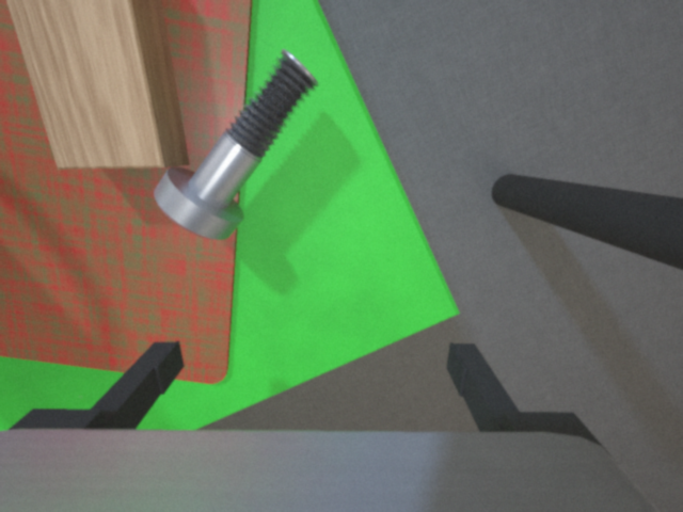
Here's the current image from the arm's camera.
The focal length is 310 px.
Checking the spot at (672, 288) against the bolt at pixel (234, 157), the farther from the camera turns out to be the spot at (672, 288).
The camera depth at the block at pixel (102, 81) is 3.9 inches.
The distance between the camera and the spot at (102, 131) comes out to 4.1 inches.
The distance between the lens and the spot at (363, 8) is 28.0 inches.
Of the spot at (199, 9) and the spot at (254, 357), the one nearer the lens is the spot at (199, 9).
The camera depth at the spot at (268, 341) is 6.2 inches.
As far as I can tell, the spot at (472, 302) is 37.9 inches from the camera.
